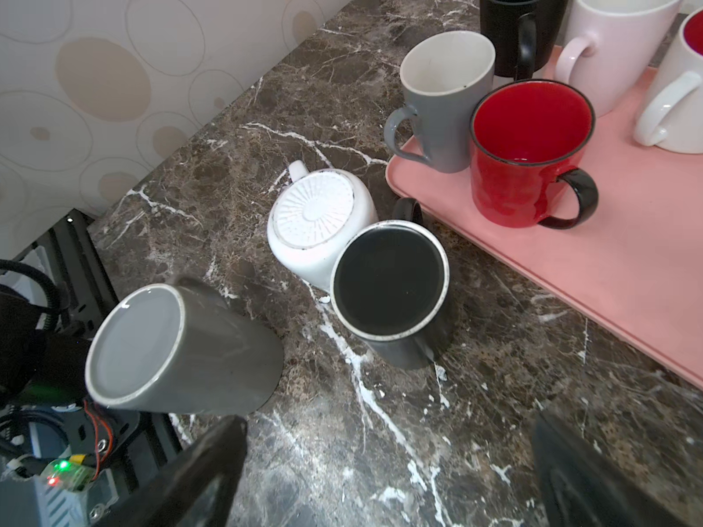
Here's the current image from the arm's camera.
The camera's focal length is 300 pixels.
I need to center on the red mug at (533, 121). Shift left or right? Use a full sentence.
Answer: With the gripper as reference, the red mug at (533, 121) sits to the right.
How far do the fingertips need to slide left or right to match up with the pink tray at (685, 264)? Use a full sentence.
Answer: The TCP must translate sideways to align with the pink tray, by 0.239 m to the right.
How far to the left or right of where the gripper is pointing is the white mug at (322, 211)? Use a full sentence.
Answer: In the left-right direction, the white mug at (322, 211) is displaced from the claw by 0.054 m to the left.
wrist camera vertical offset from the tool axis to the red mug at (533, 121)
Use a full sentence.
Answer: According to the wrist camera, the red mug at (533, 121) sits relative to the claw's center line at 0.074 m up.
